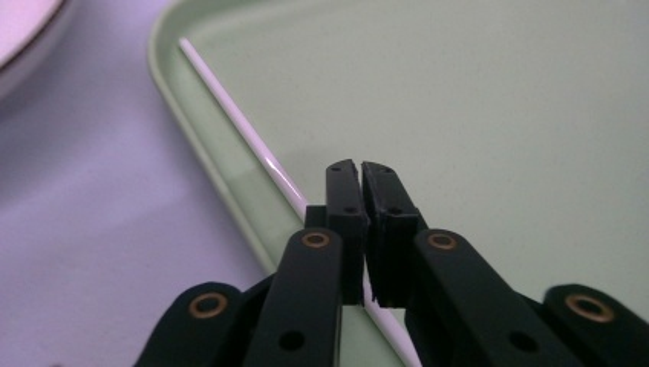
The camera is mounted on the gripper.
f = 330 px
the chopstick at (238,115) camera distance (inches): 5.1
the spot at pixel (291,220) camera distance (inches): 4.9
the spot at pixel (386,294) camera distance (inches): 3.3
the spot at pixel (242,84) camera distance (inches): 5.5
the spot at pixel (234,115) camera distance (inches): 5.1
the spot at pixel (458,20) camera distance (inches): 7.4
